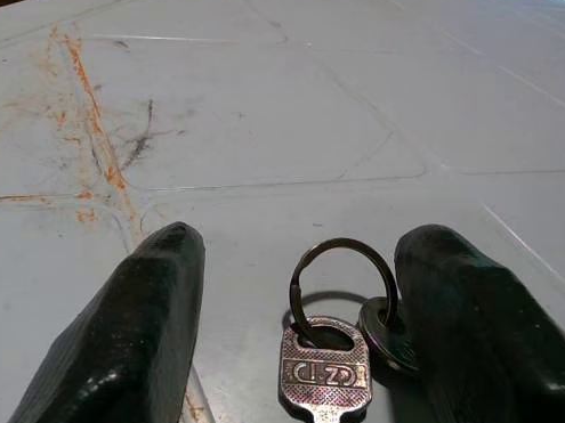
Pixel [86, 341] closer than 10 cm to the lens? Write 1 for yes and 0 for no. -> 1
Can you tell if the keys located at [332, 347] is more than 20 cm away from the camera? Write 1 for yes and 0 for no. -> 0
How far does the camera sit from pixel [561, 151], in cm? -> 20.3 cm
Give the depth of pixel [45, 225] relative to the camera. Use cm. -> 11.8 cm
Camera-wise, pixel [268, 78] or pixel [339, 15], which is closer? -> pixel [268, 78]
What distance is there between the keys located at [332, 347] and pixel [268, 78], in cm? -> 13.6 cm
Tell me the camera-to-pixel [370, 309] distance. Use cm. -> 10.9 cm
